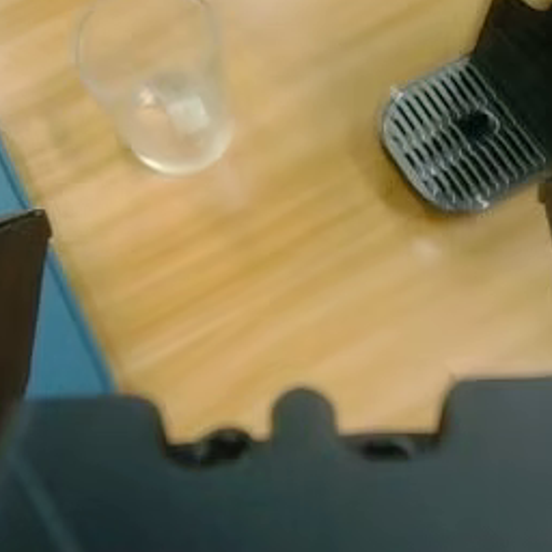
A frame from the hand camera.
> With x increasing to the right across the image, is the x-coordinate of the cup at [147, 44] greater than that of the grate at [458, 143]?
(1) no
(2) yes
1
> If this picture were rotated 180 degrees, would the grate at [458, 143] end up to the left or right of the cup at [147, 44]?
(1) left
(2) right
1
> If this photo were rotated 180 degrees, which would then sit nearer the top edge, the cup at [147, 44] or the grate at [458, 143]?
(1) the cup
(2) the grate
2
